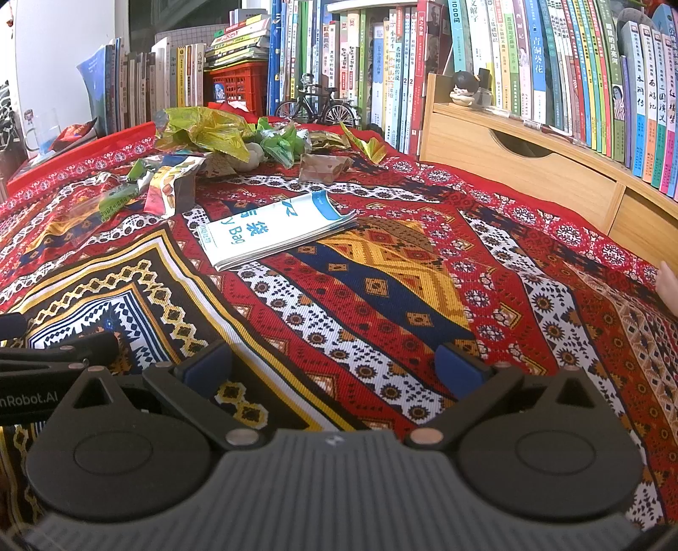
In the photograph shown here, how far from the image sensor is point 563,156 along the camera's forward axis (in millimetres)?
251

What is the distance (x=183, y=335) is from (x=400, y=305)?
12.5 centimetres

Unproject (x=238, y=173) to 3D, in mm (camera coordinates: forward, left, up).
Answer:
(352, 116, 116)

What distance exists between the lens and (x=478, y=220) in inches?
10.76

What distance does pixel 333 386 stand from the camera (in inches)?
5.48

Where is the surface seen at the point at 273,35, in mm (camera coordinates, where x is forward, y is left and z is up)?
(469, 118, 444)

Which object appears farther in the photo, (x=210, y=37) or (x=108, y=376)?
(x=210, y=37)

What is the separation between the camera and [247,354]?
150 millimetres

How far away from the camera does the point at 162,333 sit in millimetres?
159

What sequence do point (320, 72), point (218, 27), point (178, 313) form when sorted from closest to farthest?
point (178, 313) < point (320, 72) < point (218, 27)

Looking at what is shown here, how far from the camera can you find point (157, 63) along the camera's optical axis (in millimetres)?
530

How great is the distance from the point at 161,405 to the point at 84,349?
9.6 cm

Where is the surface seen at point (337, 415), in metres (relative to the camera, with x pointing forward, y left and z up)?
(0.128, -0.001, -0.063)

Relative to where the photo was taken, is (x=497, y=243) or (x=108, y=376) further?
(x=497, y=243)

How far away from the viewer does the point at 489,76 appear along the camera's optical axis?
321 millimetres

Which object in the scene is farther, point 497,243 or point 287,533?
point 497,243

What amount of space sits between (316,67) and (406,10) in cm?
20.1

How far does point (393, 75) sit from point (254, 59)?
30.0 centimetres

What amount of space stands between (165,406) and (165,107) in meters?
0.773

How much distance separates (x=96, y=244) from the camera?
0.224 metres

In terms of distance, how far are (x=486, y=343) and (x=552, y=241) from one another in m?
0.166

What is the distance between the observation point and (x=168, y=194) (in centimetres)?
25.3

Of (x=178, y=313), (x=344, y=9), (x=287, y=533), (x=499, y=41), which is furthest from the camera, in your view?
(x=344, y=9)
